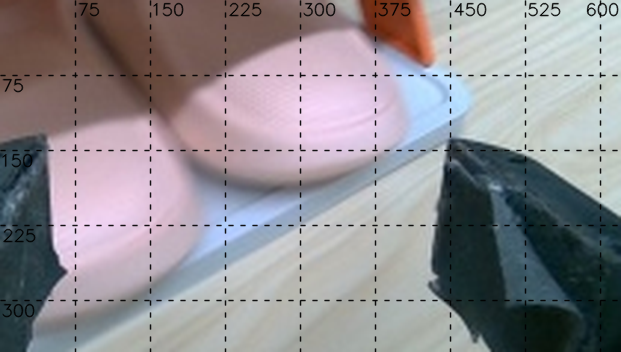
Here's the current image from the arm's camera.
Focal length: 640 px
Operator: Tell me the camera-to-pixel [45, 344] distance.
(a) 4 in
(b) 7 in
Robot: (b)
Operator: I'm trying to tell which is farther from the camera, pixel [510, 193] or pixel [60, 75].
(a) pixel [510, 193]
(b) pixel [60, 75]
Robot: (b)
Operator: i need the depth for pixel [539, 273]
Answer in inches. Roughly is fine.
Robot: 3 in.
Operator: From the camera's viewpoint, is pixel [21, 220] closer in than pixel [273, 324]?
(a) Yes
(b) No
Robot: (a)
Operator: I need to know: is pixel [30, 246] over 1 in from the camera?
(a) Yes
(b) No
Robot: (a)
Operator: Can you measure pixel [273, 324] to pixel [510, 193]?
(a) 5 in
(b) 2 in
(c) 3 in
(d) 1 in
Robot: (a)
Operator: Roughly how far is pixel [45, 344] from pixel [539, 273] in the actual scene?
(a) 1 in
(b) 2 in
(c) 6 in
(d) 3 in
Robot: (c)
